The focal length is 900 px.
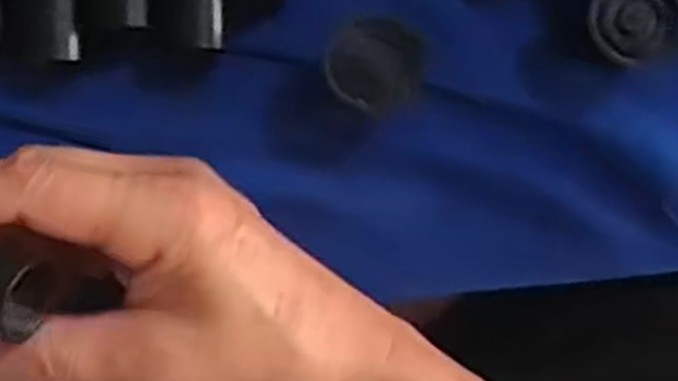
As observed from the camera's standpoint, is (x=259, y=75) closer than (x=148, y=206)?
No

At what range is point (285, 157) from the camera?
341 millimetres

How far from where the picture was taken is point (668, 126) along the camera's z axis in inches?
13.79

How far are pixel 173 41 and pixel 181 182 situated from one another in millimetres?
73

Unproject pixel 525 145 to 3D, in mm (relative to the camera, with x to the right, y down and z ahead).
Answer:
(74, -18, 353)

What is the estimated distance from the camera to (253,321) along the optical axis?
270 millimetres

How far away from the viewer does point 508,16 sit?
34.0 centimetres

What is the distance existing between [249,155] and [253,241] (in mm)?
75

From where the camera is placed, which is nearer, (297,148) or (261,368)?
(261,368)

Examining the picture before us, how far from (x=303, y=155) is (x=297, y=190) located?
1.4 cm

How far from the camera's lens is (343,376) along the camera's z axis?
0.943 feet

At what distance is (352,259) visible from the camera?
0.352 metres

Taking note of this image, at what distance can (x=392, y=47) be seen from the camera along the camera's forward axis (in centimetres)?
30.9

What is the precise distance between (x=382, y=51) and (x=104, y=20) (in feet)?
0.328

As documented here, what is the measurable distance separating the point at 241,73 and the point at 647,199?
16.7cm

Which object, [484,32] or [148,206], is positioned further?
[484,32]

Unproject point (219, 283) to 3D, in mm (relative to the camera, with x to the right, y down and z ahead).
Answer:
(-35, 27, 265)

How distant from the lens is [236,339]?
27.0cm

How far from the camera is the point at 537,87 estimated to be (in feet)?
1.137

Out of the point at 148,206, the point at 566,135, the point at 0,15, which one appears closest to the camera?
the point at 148,206

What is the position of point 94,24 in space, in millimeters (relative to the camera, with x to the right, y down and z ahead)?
(-86, -59, 320)

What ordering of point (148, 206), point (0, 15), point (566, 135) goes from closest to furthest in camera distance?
point (148, 206)
point (0, 15)
point (566, 135)

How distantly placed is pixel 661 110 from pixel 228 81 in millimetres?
170
